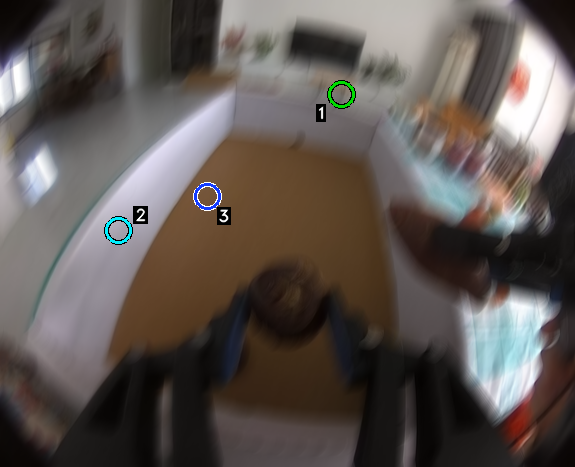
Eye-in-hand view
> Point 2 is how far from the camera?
About 15.9 centimetres.
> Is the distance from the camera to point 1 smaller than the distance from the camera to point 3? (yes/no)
No.
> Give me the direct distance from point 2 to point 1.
About 277.7 centimetres.
